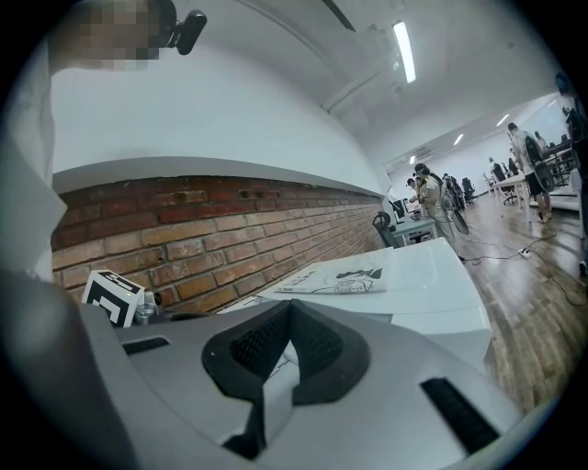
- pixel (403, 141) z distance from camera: 2101 mm
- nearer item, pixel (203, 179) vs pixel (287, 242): pixel (203, 179)
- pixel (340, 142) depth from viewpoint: 1439 mm
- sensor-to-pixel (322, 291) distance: 236 mm
